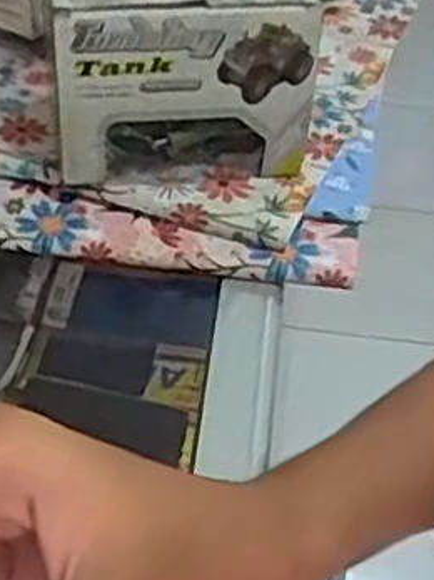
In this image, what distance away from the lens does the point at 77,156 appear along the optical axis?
453 millimetres

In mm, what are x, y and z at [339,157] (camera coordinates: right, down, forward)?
(62, -66, 500)

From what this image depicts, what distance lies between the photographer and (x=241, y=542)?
8.77 inches

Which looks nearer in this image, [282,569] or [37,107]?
[282,569]

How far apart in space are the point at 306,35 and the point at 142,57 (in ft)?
0.236

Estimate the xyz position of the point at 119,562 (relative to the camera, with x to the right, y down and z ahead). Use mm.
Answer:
(-20, 57, 199)

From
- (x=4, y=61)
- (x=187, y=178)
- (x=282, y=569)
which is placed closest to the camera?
(x=282, y=569)

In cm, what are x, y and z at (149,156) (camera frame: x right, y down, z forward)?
(-3.2, -6.3, 47.7)

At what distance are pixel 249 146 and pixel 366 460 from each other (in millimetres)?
204

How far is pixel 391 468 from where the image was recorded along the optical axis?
0.318 meters

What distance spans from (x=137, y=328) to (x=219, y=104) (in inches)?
11.12

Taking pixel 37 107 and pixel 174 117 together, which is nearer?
pixel 174 117

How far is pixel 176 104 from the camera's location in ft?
1.459

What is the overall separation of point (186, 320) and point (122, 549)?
0.497 metres

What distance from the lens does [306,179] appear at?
1.588ft

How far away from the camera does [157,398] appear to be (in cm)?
65.6

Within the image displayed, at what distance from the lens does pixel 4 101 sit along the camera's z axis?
1.707 feet

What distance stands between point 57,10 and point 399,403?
0.215 m

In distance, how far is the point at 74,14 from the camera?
0.416m

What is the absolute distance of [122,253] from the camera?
456 millimetres

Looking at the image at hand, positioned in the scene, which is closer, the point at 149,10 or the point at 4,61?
the point at 149,10

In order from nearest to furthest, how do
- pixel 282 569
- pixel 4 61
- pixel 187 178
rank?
pixel 282 569 → pixel 187 178 → pixel 4 61

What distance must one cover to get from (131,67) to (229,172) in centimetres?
7.4
